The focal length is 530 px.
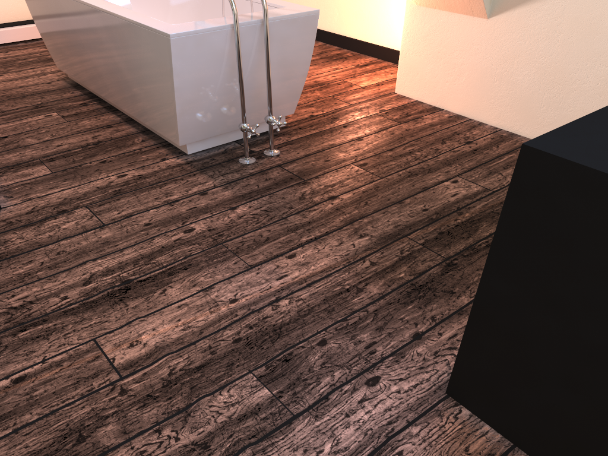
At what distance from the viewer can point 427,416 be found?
1.44 m

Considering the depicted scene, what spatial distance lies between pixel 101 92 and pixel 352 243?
2.03 meters

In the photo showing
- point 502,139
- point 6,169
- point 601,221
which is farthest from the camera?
point 502,139

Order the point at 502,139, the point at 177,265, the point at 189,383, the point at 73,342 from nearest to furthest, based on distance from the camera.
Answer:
the point at 189,383, the point at 73,342, the point at 177,265, the point at 502,139

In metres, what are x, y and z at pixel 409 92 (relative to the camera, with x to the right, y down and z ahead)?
(0.70, -1.03, 3.48)

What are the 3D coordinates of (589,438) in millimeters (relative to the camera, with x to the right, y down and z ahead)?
(628, 417, 1158)

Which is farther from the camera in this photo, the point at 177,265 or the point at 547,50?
the point at 547,50

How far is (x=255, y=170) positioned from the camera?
262cm

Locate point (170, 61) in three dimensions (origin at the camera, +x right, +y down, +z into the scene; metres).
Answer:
(-0.57, -0.80, 2.24)

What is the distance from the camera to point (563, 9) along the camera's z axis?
2547 mm

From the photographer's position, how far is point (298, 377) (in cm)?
154

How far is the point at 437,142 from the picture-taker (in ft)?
9.50

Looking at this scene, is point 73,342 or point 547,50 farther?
point 547,50

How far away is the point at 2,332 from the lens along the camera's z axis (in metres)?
1.69

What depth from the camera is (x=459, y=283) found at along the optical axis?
189 centimetres

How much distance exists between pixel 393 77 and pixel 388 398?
9.65ft

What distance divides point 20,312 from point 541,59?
8.73 ft

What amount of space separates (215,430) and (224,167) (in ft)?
5.03

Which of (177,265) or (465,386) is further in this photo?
(177,265)

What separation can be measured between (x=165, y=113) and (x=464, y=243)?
1.52m

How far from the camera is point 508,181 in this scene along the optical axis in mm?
2522

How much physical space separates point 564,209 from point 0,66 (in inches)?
174

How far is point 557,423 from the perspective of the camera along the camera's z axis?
47.7 inches
